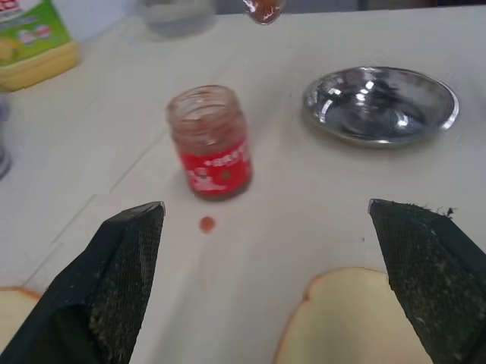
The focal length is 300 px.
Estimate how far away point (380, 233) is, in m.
0.096
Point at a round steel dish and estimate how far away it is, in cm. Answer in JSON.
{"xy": [370, 106], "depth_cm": 31.4}
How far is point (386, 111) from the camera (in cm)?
30.5
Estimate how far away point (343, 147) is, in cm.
28.3
